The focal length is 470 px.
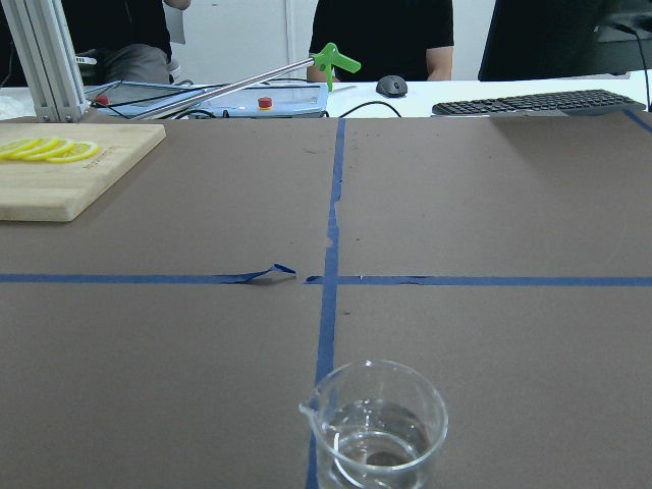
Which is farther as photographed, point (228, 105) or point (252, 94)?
point (252, 94)

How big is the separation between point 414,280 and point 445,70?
1365 millimetres

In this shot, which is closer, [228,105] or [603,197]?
[603,197]

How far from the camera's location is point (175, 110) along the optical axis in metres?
0.995

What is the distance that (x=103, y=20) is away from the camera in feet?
4.753

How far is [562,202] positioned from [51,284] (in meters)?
0.441

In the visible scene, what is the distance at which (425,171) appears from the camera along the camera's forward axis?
511 mm

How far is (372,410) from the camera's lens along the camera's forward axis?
0.243 meters

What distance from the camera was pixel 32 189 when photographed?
447mm

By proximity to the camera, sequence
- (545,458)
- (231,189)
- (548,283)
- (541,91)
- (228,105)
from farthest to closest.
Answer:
(541,91) > (228,105) > (231,189) > (548,283) > (545,458)

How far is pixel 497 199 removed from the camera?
452 mm

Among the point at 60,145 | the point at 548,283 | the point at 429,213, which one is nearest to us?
the point at 548,283

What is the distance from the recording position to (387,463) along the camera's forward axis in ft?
0.716

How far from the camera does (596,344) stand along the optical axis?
28.2 centimetres

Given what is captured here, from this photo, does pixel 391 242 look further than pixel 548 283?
Yes

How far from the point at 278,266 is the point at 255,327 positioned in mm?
62

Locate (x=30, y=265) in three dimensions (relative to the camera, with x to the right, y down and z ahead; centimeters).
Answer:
(-23.2, 1.8, 36.6)

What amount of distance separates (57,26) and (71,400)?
556 millimetres

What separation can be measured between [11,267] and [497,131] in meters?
0.558

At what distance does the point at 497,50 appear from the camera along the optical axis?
0.686 m

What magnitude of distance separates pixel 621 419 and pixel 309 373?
16.3 centimetres

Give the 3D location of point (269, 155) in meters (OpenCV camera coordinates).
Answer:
(-0.069, -0.104, 0.560)

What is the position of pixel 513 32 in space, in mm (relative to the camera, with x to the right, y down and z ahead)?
(268, -303, 675)
